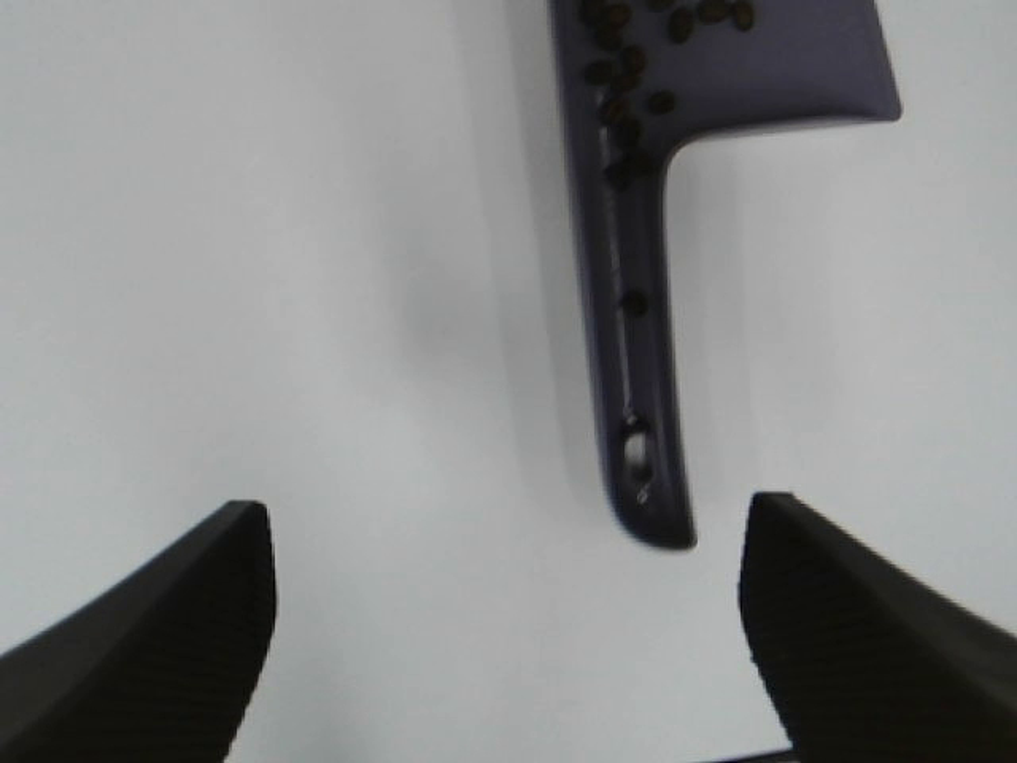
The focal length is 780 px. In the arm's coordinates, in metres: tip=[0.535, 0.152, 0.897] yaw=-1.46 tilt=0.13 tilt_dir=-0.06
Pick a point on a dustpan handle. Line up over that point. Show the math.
Dustpan handle: pixel (636, 318)
Spot straight below the gripper: (487, 323)
Error right in the image: about 0.053 m
Error up in the image: about 0.005 m
Image right, in the arm's axes = (cos(yaw), sin(yaw)) = (cos(-1.46), sin(-1.46)) = (0.111, -0.994)
Image up, in the arm's axes = (-sin(yaw), cos(yaw)) = (0.994, 0.111)
Move = error right * image right + error up * image up = 0.053 * (0.111, -0.994) + 0.005 * (0.994, 0.111) = (0.011, -0.052) m
New position = tip + move = (0.535, 0.152) + (0.011, -0.052) = (0.546, 0.100) m
Length of the move = sqrt(0.011^2 + (-0.052)^2) = 0.053 m
Lined up to begin with (within 0.02 m)? 0.053 >= 0.02, so no
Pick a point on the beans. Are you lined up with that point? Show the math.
Beans: pixel (628, 78)
Spot straight below the gripper: (487, 323)
Error right in the image: about 0.048 m
Error up in the image: about 0.086 m
Image right, in the arm's axes = (cos(yaw), sin(yaw)) = (cos(-1.46), sin(-1.46)) = (0.111, -0.994)
Image up, in the arm's axes = (-sin(yaw), cos(yaw)) = (0.994, 0.111)
Move = error right * image right + error up * image up = 0.048 * (0.111, -0.994) + 0.086 * (0.994, 0.111) = (0.091, -0.038) m
New position = tip + move = (0.535, 0.152) + (0.091, -0.038) = (0.626, 0.114) m
Length of the move = sqrt(0.091^2 + (-0.038)^2) = 0.099 m
Lined up (within 0.02 m)? 0.099 >= 0.02, so no
